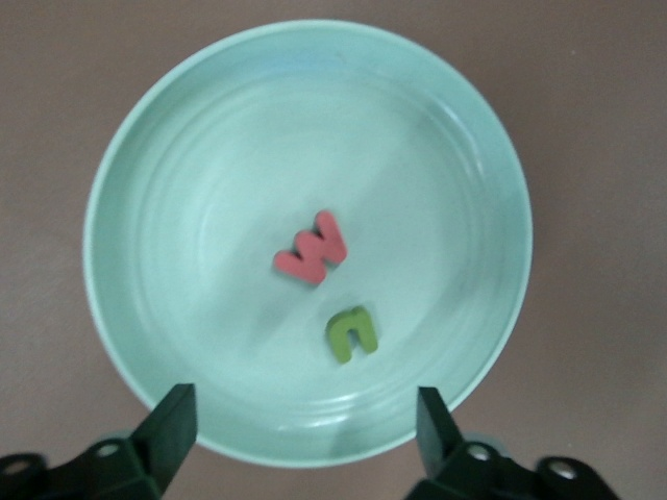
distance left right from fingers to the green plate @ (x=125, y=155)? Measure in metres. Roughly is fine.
left: 0.07
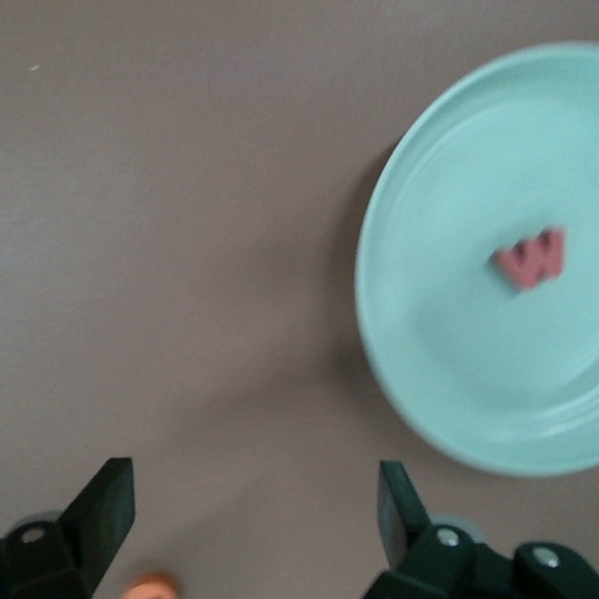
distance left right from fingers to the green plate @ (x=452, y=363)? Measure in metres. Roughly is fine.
right: 0.09
